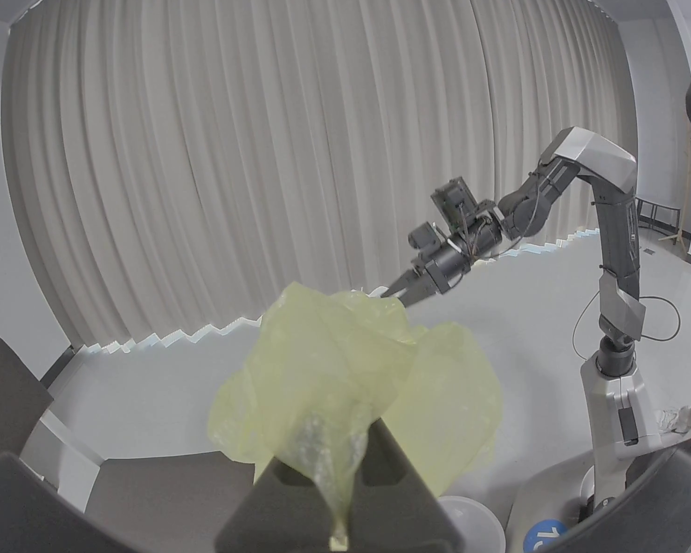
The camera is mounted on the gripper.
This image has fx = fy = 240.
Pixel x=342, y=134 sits 1175 millimeters from the camera.
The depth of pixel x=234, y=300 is 1439 millimeters.
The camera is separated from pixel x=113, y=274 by 1129 millimeters.
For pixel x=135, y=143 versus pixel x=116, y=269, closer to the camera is pixel x=135, y=143.
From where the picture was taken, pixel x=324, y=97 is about 1089 millimeters away.
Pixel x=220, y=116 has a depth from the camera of 1005 millimeters.
